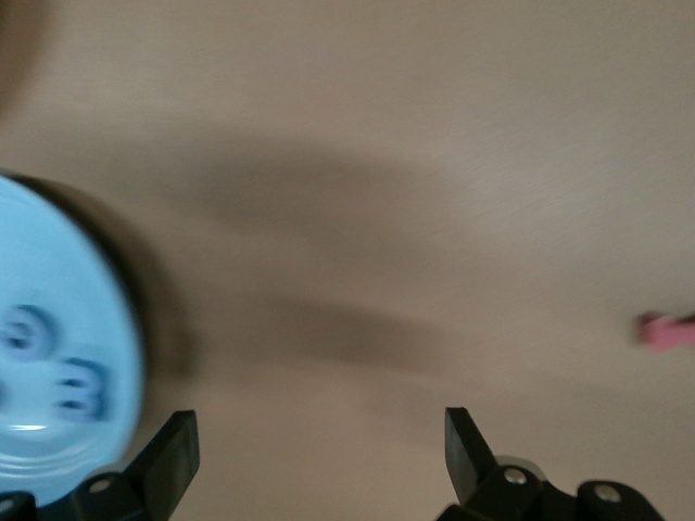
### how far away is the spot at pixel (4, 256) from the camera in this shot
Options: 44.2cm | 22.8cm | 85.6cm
22.8cm

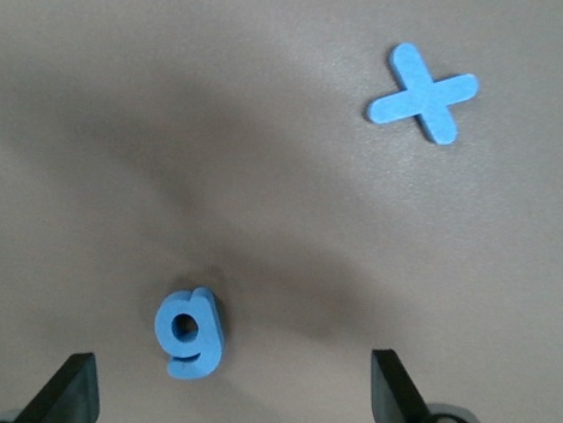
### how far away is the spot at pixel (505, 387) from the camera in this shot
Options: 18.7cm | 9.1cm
18.7cm

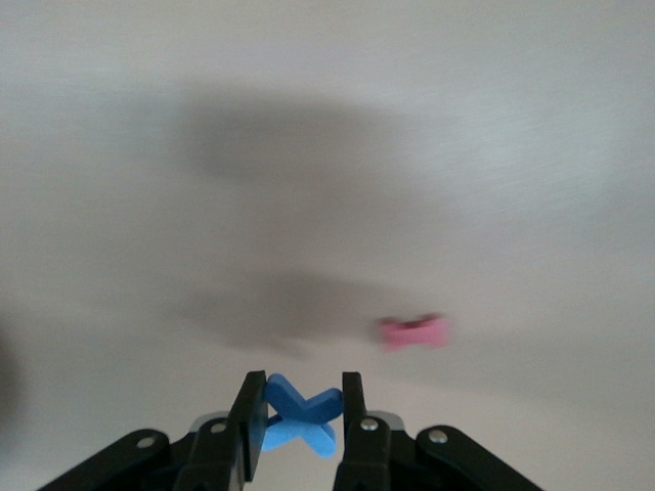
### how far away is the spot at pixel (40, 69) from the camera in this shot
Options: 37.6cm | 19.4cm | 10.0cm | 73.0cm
19.4cm

